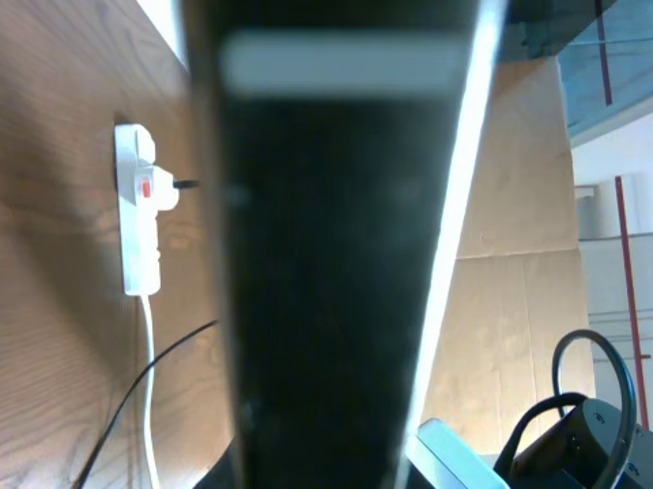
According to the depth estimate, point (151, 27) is 68.1 cm from the camera.
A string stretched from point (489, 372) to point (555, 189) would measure 41.3 cm.
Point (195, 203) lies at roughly 85.6 cm from the camera.
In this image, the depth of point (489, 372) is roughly 93.3 cm.
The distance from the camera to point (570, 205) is 93.7 cm.
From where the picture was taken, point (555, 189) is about 94.0 cm away.
